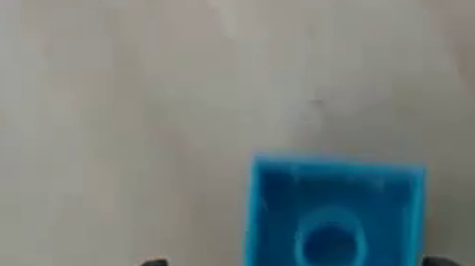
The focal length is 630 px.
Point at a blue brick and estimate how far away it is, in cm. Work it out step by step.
Location: (335, 220)
Edge pixels: (245, 241), (418, 256)
Size in pixels = sqrt((418 - 245)**2 + (256 - 241)**2) = 174 px
Actual size ~ 3.1 cm
Depth = focal length * actual size / size in pixels = 630 * 3.1 / 174 = 11.2 cm
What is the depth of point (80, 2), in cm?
14.4
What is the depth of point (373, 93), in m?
0.137
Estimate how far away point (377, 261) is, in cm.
11.6
